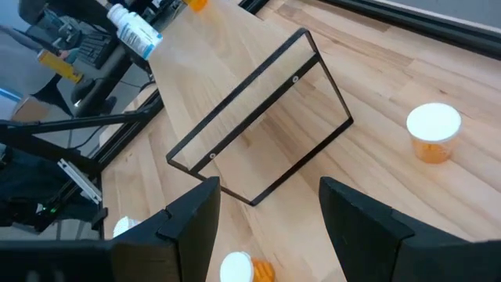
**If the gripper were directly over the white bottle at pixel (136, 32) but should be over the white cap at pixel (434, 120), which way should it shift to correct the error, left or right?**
right

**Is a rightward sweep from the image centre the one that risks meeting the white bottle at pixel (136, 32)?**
no

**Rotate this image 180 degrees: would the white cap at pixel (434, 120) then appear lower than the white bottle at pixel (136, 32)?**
no

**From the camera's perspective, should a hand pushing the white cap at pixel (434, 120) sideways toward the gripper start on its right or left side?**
right

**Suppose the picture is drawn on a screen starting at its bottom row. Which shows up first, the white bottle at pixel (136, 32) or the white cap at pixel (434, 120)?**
the white cap

